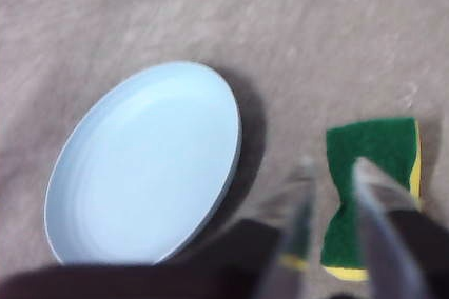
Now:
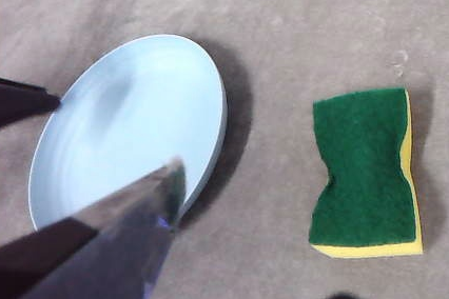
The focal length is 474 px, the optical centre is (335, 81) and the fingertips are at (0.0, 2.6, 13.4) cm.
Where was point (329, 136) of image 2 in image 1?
[341, 162]
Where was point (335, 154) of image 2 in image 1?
[347, 179]
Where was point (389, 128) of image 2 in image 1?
[399, 156]
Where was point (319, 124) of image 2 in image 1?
[332, 151]
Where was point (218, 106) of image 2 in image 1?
[234, 132]
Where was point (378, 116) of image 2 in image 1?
[389, 144]
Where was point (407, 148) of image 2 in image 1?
[416, 176]
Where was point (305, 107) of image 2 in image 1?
[317, 134]
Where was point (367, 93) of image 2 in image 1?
[378, 122]
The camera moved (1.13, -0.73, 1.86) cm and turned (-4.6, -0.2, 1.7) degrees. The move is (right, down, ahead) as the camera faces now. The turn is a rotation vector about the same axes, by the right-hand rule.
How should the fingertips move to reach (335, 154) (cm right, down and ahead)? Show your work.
In image 1: (347, 179)
Lens distortion: small
With the camera's turn undone = (347, 179) rotated by (4.6, 0.2, -1.7) degrees = (351, 139)
Shift in x = 351 - 335 = 16 px
Pixels from centre = 351 - 335 = 16 px
Depth = (focal length · move right - pixels from centre · move ahead) / shift = (474 · 1.13 - 16 · 1.86) / 16 = (535.62 - 29.76) / 16 = 505.86 / 16 = 31.6 cm
Right of the camera = (x - centre x) · depth / focal length = (335 - 335) · 31.6 / 474 = 0.0 cm
Down from the camera = (y - centre y) · depth / focal length = (154 - 81) · 31.6 / 474 = 4.9 cm
From the fingertips = (right, down, depth) - fingertips = (0.0, 4.9, 31.6) - (0.0, 2.6, 13.4) = (0.0, 2.3, 18.2) cm
Between the fingers? no
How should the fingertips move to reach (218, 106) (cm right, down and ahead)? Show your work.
In image 1: (234, 132)
Lens distortion: small
With the camera's turn undone = (234, 132) rotated by (4.6, 0.2, -1.7) degrees = (237, 97)
Shift in x = 237 - 218 = 19 px
Pixels from centre = 237 - 335 = -98 px
Depth = (focal length · move right - pixels from centre · move ahead) / shift = (474 · 1.13 - (-98) · 1.86) / 19 = (535.62 - (-182.28)) / 19 = 717.9 / 19 = 37.8 cm
Right of the camera = (x - centre x) · depth / focal length = (218 - 335) · 37.8 / 474 = -9.3 cm
Down from the camera = (y - centre y) · depth / focal length = (106 - 81) · 37.8 / 474 = 2.0 cm
From the fingertips = (right, down, depth) - fingertips = (-9.3, 2.0, 37.8) - (0.0, 2.6, 13.4) = (-9.3, -0.6, 24.4) cm
Between the fingers? no
